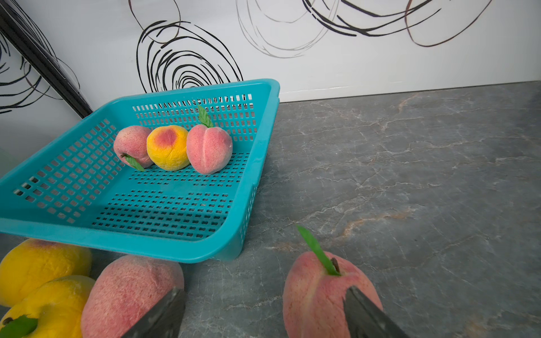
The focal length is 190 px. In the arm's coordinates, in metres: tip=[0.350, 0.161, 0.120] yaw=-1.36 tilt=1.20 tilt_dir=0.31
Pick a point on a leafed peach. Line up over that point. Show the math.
Leafed peach: at (318, 292)
Going straight down, the gripper lands at: (286, 301)
Offset right in the picture ≈ 0.025 m
Offset up in the picture ≈ 0.003 m
Picture right, in the arm's axes = (cos(yaw), sin(yaw)) = (cos(-1.36), sin(-1.36)) = (0.209, -0.978)
Picture up, in the arm's axes = (-sin(yaw), cos(yaw)) = (0.978, 0.209)
Move = offset right × picture right + offset up × picture up = 0.025 × (0.209, -0.978) + 0.003 × (0.978, 0.209) = (0.008, -0.024) m
Goal = tip + move = (0.350, 0.161) + (0.008, -0.024) = (0.358, 0.137) m
Length of the move = √(0.008² + (-0.024)²) = 0.025 m
Lined up before moving (within 0.02 m)? 0.025 ≥ 0.02, so no
